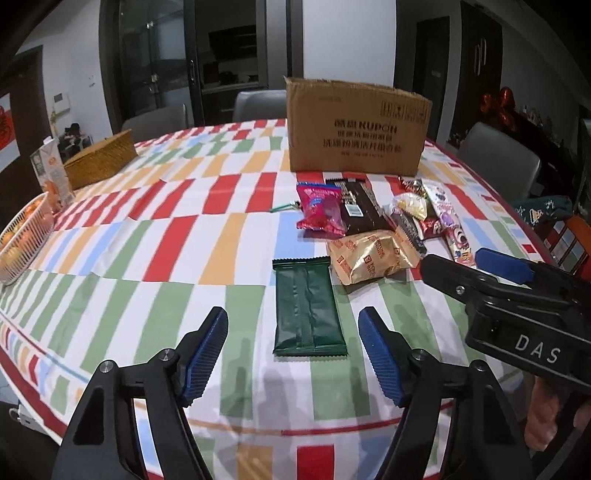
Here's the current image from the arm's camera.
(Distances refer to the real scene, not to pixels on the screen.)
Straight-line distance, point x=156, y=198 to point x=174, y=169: 12 cm.
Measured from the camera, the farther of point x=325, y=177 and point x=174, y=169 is point x=174, y=169.
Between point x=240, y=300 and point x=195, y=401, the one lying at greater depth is point x=240, y=300.
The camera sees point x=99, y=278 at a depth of 20 cm.
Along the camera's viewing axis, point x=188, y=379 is 6 cm out.
